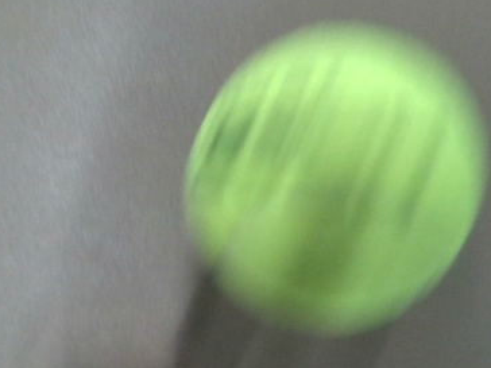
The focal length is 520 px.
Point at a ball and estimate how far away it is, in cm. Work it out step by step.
Pixel: (335, 175)
Edges: (267, 322), (403, 37)
Apparent size = √((403 − 267)² + (322 − 37)²) = 316 px
Physical size ≈ 9.1 cm
Distance from the camera = focal length × physical size ÷ apparent size = 520 × 9.1 ÷ 316 = 15.0 cm
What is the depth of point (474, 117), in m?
0.151
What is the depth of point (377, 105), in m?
0.146
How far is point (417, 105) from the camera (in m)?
0.147
